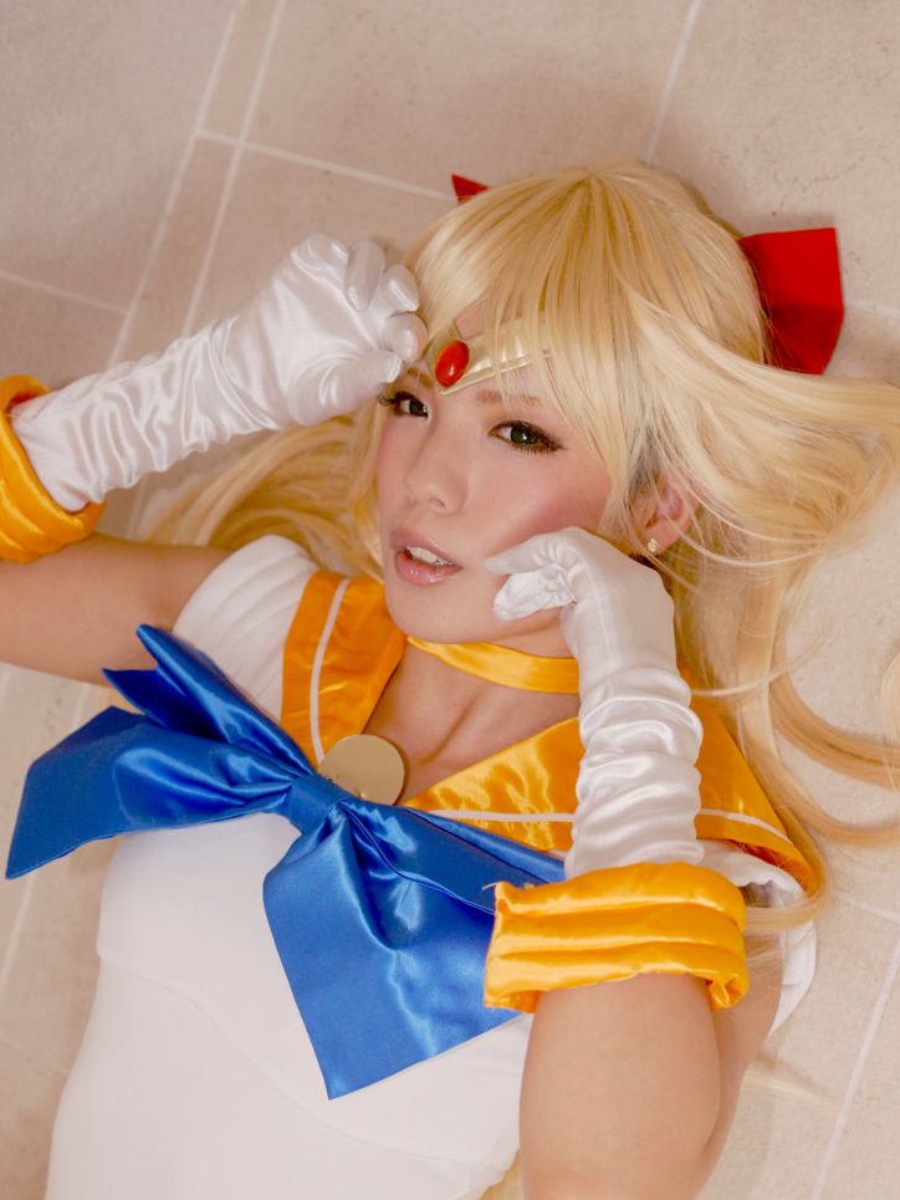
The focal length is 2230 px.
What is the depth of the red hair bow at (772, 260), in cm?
121.4
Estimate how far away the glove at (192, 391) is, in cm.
117.5
